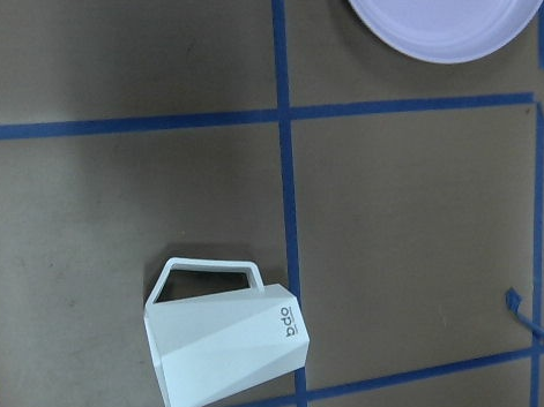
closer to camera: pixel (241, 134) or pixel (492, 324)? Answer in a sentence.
It looks like pixel (241, 134) is nearer.

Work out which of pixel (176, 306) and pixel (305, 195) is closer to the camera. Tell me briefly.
Pixel (176, 306), I think.

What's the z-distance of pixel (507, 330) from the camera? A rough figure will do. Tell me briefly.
Looks like 51 centimetres.

